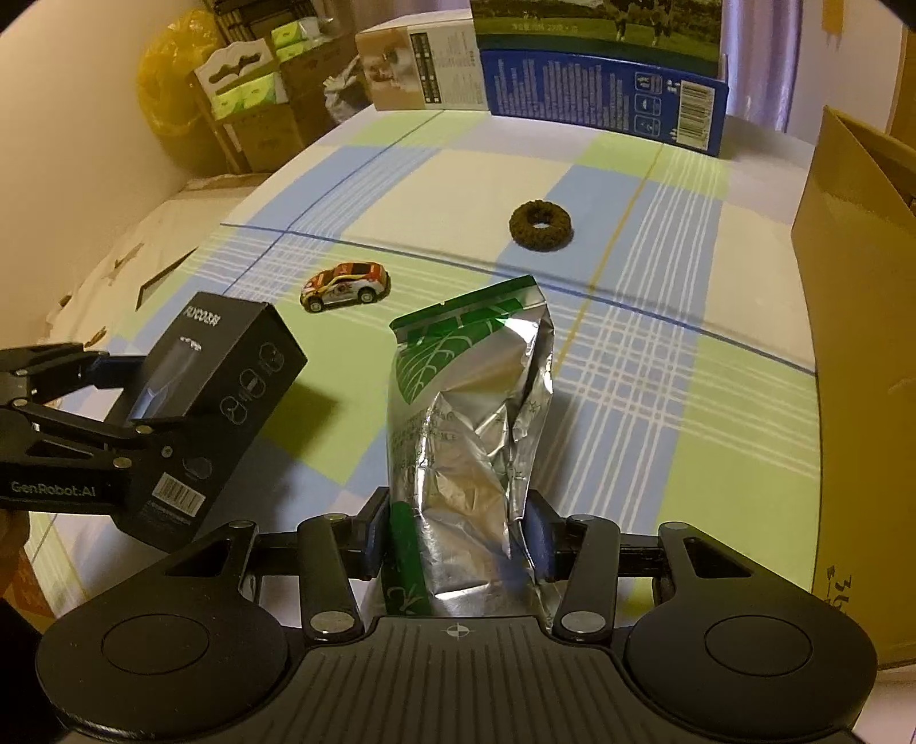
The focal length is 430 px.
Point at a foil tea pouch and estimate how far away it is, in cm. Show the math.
Position in the image: (472, 388)
Opposite edges: (388, 442), (536, 447)
Size in the image = √((536 - 388)² + (447 - 442)²) = 148 px
Physical size ≈ 4.7 cm
Depth = focal length · physical size / size in the image = 430 · 4.7 / 148 = 13.7 cm
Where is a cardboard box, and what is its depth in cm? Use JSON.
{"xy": [421, 60], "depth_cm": 42.2}
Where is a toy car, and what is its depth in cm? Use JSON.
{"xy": [348, 283], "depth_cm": 28.0}
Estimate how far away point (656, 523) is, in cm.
17.5
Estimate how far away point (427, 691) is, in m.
0.044
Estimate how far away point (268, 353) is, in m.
0.190
